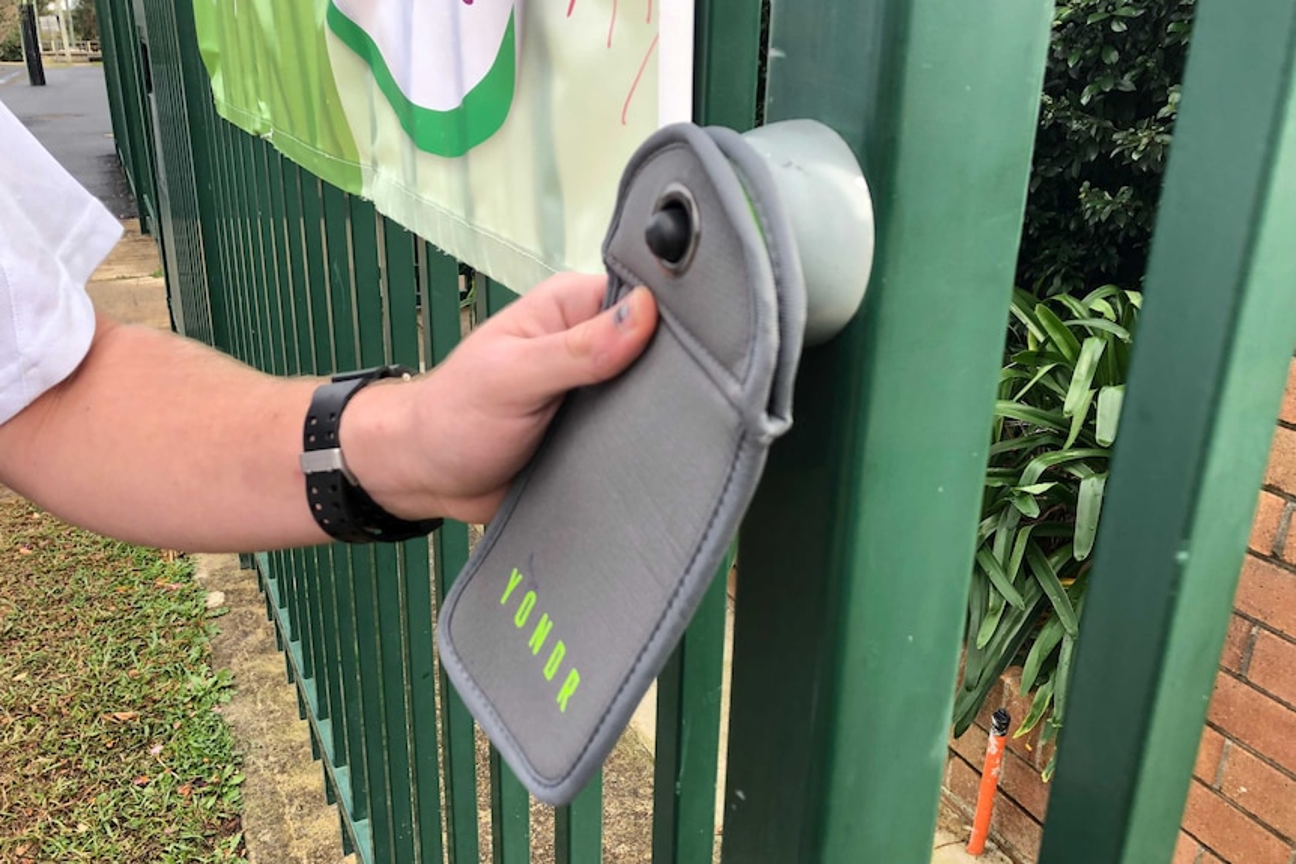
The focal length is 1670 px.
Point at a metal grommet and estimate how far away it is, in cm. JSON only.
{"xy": [674, 229], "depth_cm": 48.6}
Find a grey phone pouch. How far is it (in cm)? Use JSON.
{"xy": [636, 468], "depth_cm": 50.8}
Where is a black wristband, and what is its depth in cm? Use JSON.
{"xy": [334, 472], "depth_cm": 69.5}
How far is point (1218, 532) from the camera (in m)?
0.477
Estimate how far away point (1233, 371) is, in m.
0.462
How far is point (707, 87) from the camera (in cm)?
58.2
